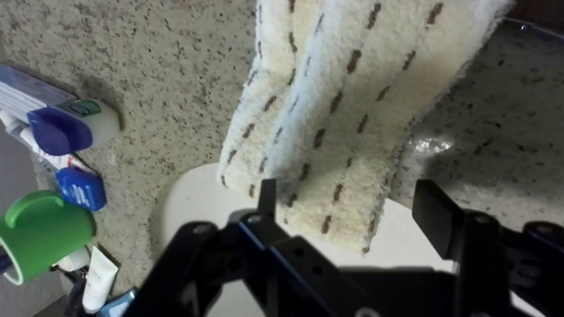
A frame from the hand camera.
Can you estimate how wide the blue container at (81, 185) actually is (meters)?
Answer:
0.057
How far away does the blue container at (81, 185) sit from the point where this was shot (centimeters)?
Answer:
35.6
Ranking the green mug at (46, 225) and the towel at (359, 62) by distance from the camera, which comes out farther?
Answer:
green mug
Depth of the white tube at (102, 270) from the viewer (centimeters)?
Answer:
42.5
